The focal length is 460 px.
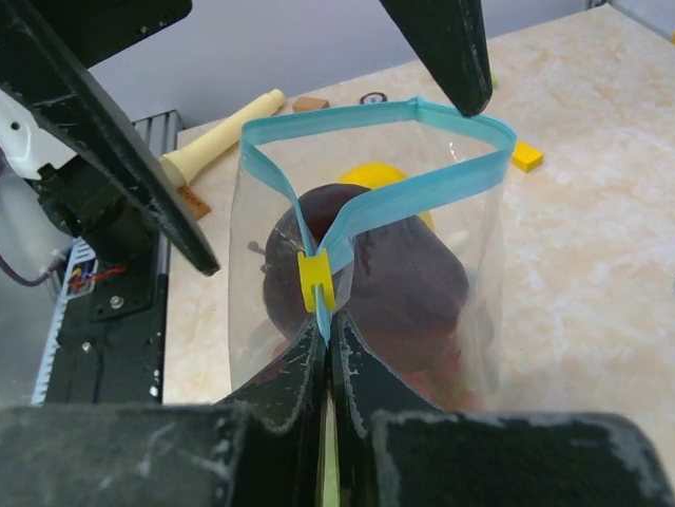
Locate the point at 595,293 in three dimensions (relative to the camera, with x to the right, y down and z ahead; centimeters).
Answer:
(22.7, 3.5, 39.6)

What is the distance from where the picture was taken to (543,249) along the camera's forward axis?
0.437 meters

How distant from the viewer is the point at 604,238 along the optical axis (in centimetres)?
43.0

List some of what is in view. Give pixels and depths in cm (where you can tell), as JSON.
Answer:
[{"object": "bag", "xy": [374, 180]}, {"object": "zipper", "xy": [403, 202], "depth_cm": 16.1}, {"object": "yellow slider", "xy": [314, 277], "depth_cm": 11.9}]

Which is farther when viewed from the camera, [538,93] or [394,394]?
[538,93]

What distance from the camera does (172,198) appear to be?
0.378 ft

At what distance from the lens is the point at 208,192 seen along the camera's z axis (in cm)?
60.1

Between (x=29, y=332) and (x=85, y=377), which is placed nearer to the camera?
(x=85, y=377)

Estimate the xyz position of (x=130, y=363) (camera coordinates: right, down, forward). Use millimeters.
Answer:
(-203, 108, 446)

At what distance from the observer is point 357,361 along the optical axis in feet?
0.323

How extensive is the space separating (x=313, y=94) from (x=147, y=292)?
0.395 m

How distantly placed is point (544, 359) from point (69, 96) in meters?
0.373

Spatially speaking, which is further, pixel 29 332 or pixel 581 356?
pixel 29 332

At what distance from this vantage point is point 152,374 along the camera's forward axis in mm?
434

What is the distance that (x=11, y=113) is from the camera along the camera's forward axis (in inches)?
15.22

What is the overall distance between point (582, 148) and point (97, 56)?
1.697 ft

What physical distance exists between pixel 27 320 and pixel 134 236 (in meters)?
0.151

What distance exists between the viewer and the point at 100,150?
103 millimetres
